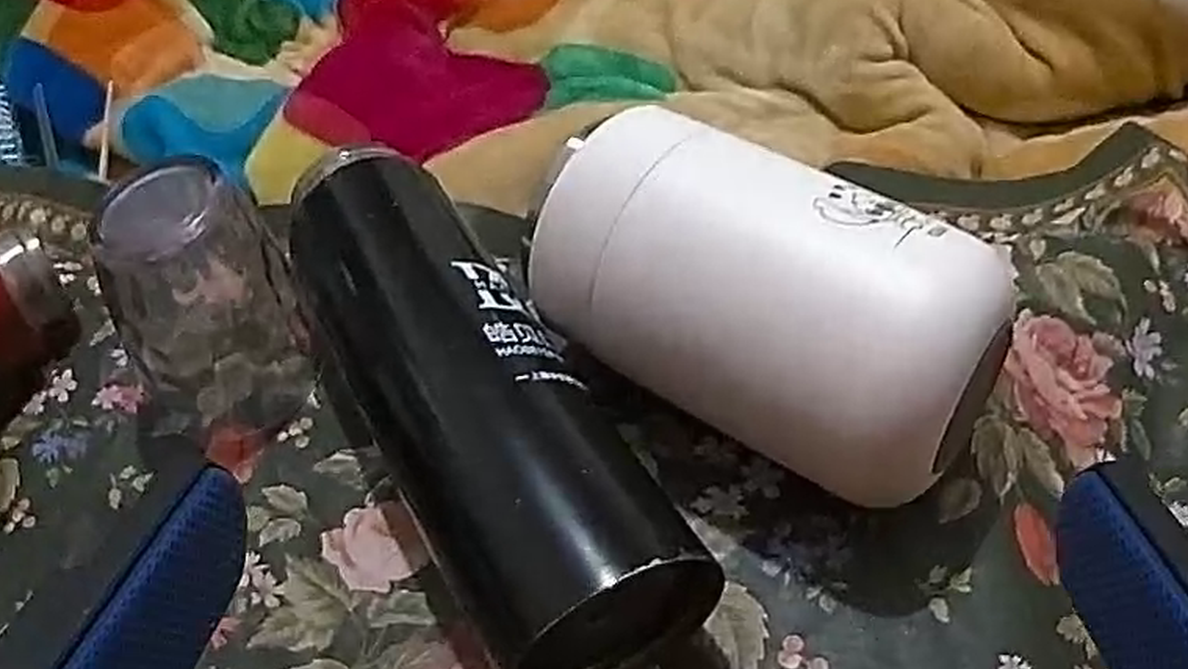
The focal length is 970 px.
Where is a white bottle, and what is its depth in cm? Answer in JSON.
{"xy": [806, 314], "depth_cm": 24.8}
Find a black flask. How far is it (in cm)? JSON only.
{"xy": [572, 561], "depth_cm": 21.3}
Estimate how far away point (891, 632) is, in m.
0.251
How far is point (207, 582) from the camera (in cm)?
10.2
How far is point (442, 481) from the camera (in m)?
0.243
